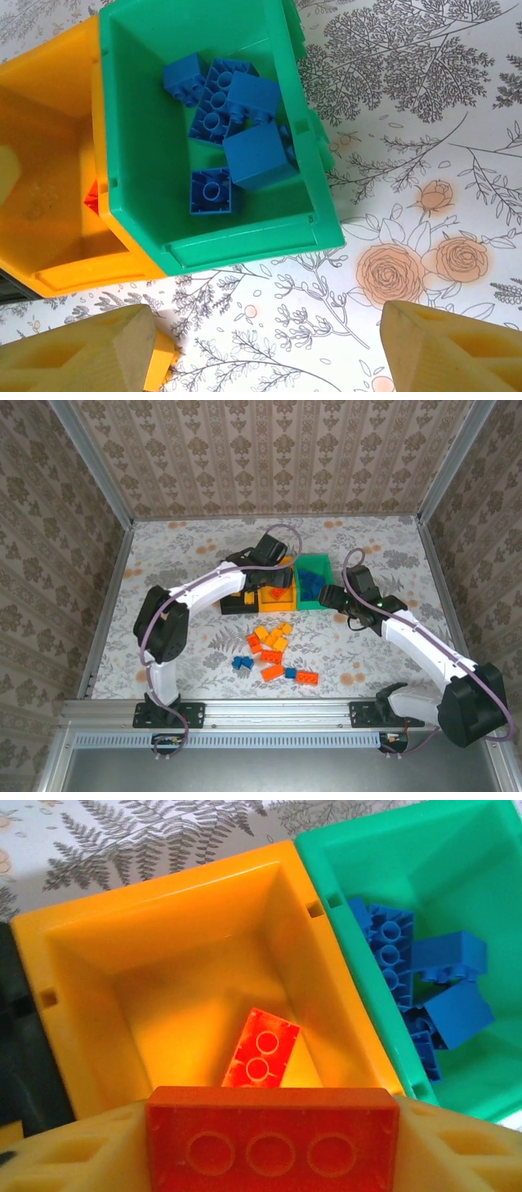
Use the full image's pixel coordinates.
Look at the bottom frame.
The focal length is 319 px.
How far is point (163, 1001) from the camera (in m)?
0.20
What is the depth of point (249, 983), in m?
0.21
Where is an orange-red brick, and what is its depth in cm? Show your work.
Location: (271, 1122)
Endpoints: (148, 1139), (396, 1139)
Apparent size = 396 − 148 = 248 px
Real size ≈ 6.0 cm
Depth = focal length × real size / apparent size = 319 × 6.0 / 248 = 7.7 cm
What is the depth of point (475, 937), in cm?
18.2
